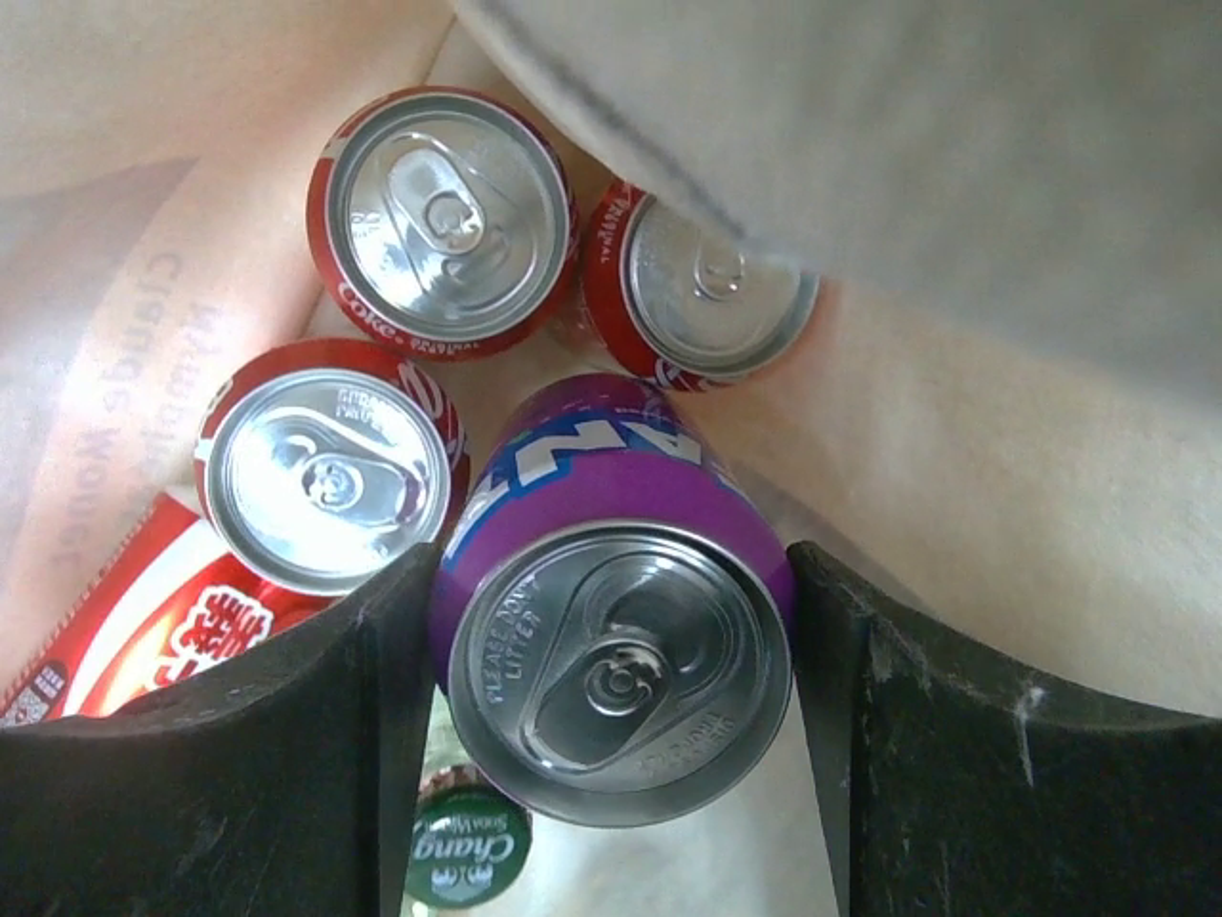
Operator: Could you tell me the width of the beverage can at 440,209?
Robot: 6.1 cm
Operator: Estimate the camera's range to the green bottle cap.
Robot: 14.2 cm
